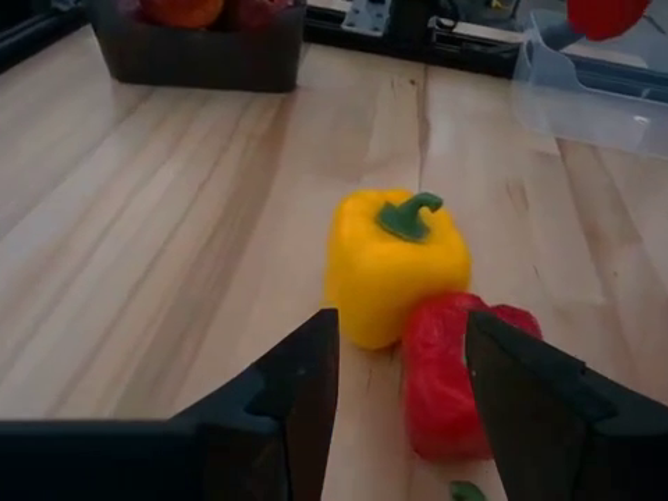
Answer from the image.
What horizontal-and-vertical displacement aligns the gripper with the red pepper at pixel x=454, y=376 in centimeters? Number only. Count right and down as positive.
2.3, 4.7
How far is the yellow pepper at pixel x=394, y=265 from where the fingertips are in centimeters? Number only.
9.5
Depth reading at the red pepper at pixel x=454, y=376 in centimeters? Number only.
17.1
